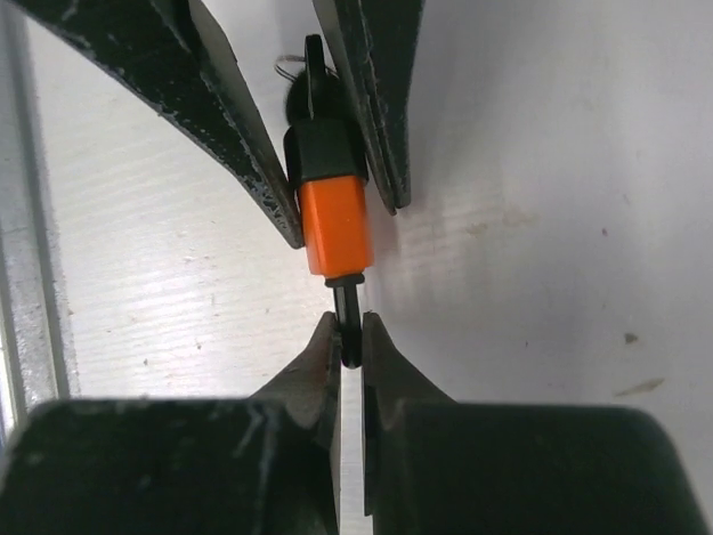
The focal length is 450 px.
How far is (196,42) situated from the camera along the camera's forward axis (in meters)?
0.078

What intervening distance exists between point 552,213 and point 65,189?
21.1 centimetres

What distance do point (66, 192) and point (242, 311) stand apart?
0.106 m

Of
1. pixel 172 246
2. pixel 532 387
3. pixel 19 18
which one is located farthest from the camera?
pixel 19 18

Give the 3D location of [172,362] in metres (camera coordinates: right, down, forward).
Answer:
(-0.080, 0.041, 0.193)

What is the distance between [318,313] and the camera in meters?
0.173

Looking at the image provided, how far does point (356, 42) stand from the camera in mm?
88

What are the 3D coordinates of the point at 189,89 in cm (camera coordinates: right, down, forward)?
(-3.2, -3.4, 8.4)

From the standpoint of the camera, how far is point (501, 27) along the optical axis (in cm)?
15.1

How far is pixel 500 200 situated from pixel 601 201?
0.105 ft

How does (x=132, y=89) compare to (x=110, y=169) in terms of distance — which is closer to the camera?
(x=132, y=89)

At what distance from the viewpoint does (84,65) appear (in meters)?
0.200

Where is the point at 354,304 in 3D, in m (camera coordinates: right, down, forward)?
(-0.001, 0.011, 0.128)

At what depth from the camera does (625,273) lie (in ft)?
0.468

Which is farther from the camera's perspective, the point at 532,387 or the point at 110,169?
the point at 110,169

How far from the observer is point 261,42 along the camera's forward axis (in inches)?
6.91

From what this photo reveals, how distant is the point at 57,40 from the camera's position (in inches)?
8.04

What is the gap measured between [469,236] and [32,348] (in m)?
0.217

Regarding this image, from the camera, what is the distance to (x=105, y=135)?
7.81 inches

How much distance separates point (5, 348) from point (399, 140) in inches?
9.18

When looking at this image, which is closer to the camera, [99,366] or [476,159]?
[476,159]

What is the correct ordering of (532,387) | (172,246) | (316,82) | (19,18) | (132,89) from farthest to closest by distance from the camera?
(19,18)
(172,246)
(532,387)
(316,82)
(132,89)

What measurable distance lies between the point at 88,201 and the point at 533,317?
7.73 inches
